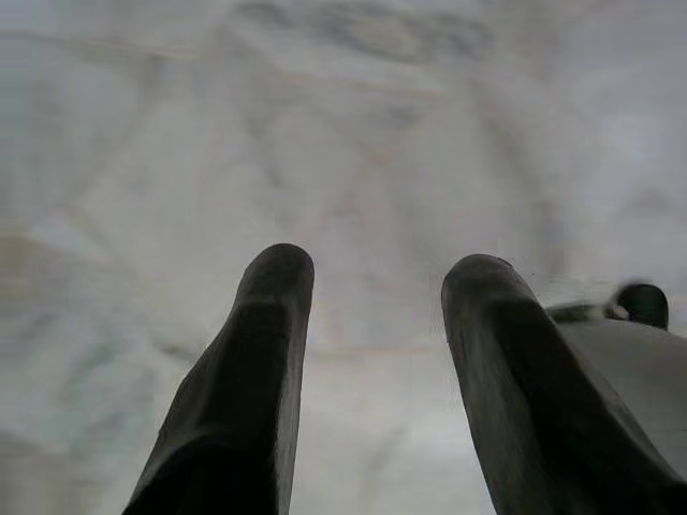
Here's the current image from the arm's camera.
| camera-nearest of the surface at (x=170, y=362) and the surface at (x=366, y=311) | the surface at (x=366, y=311) |
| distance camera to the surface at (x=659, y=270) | 0.618m |
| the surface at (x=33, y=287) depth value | 0.825m |
